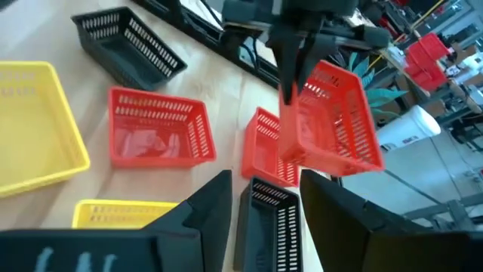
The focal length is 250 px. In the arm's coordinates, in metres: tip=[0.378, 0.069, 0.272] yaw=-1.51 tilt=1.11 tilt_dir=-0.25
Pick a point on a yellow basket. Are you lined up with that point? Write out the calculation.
Yellow basket: pixel (44, 156)
Spot straight below the gripper: (132, 271)
Gap right in the picture ≈ -0.138 m
Gap up in the picture ≈ 0.112 m
Picture right, in the arm's axes = (cos(yaw), sin(yaw)) = (cos(-1.51), sin(-1.51)) = (0.061, -0.998)
Picture up, in the arm's axes = (-sin(yaw), cos(yaw)) = (0.998, 0.061)
Move = gap right × picture right + gap up × picture up = -0.138 × (0.061, -0.998) + 0.112 × (0.998, 0.061) = (0.103, 0.145) m
Target = tip + move = (0.378, 0.069) + (0.103, 0.145) = (0.481, 0.214) m
Length of the move = √(0.103² + 0.145²) = 0.178 m
Lined up (within 0.02 m)? 0.178 ≥ 0.02, so no
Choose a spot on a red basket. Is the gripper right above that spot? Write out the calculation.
Red basket: pixel (327, 142)
Spot straight below the gripper: (132, 271)
Gap right in the picture ≈ 0.182 m
Gap up in the picture ≈ 0.150 m
Picture right, in the arm's axes = (cos(yaw), sin(yaw)) = (cos(-1.51), sin(-1.51)) = (0.061, -0.998)
Picture up, in the arm's axes = (-sin(yaw), cos(yaw)) = (0.998, 0.061)
Move = gap right × picture right + gap up × picture up = 0.182 × (0.061, -0.998) + 0.150 × (0.998, 0.061) = (0.161, -0.172) m
Target = tip + move = (0.378, 0.069) + (0.161, -0.172) = (0.539, -0.103) m
Length of the move = √(0.161² + (-0.172)²) = 0.236 m
Lined up (within 0.02 m)? 0.236 ≥ 0.02, so no
